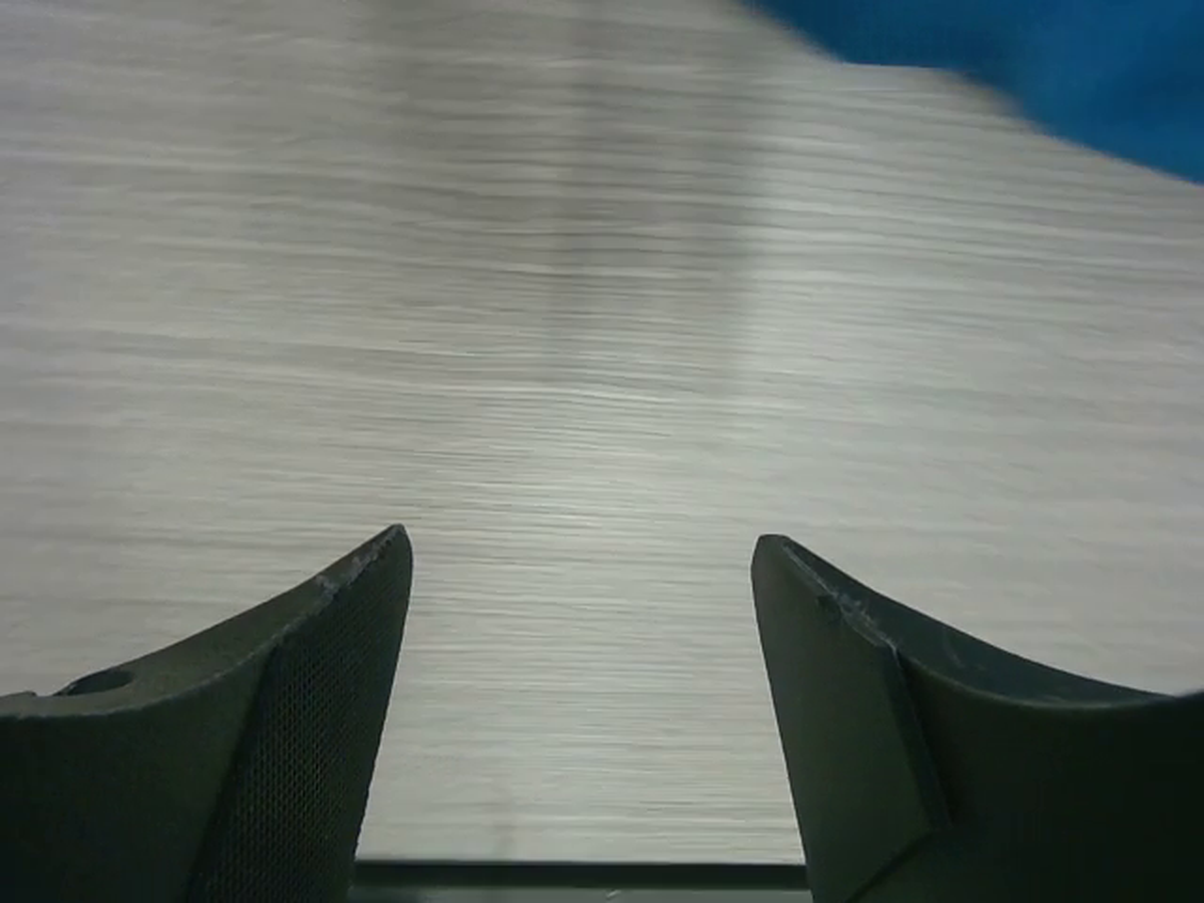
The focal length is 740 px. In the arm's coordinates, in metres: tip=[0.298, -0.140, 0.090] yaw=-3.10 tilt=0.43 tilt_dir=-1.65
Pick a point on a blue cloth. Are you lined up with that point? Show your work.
Blue cloth: at (1101, 70)
Spot straight below the gripper: (574, 401)
Gap right in the picture ≈ 0.131 m
Gap up in the picture ≈ 0.090 m
Picture right, in the arm's axes = (cos(yaw), sin(yaw)) = (cos(-3.10), sin(-3.10)) = (-0.999, -0.042)
Picture up, in the arm's axes = (-sin(yaw), cos(yaw)) = (0.042, -0.999)
Move = gap right × picture right + gap up × picture up = 0.131 × (-0.999, -0.042) + 0.090 × (0.042, -0.999) = (-0.127, -0.095) m
Target = tip + move = (0.298, -0.140) + (-0.127, -0.095) = (0.171, -0.235) m
Length of the move = √((-0.127)² + (-0.095)²) = 0.159 m
Lined up (within 0.02 m)? 0.159 ≥ 0.02, so no
